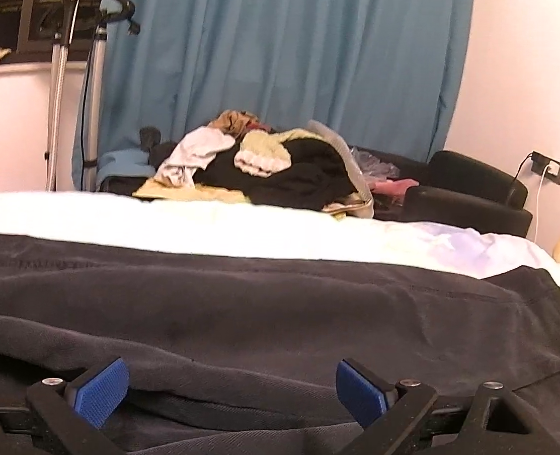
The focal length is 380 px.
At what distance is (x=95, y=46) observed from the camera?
3.054 ft

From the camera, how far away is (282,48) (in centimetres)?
144.0

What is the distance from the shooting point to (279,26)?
139.0 cm

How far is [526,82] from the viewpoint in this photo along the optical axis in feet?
4.572

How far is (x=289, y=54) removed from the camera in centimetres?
146.1

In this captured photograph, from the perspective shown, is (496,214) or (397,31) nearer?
(496,214)

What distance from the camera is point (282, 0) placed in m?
1.344

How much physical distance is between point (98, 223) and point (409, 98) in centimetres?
170.6

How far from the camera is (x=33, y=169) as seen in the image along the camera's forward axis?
51.24 inches

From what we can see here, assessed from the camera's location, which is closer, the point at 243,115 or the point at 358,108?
the point at 243,115

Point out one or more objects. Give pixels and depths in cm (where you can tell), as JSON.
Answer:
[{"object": "garment steamer stand", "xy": [95, 97], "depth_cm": 99.2}, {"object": "black armchair", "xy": [467, 186]}, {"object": "pale bed", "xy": [185, 222], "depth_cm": 48.2}]

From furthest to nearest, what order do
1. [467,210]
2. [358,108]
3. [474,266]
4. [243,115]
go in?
[358,108]
[243,115]
[467,210]
[474,266]

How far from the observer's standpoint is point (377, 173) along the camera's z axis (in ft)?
5.244

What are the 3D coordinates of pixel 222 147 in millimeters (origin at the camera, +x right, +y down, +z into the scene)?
(-178, -259, 1183)

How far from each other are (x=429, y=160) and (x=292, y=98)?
2.847 ft

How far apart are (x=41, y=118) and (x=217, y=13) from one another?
807 millimetres

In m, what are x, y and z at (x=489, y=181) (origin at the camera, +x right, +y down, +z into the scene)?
(0.952, -0.227, 1.513)

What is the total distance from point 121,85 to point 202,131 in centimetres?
38.9
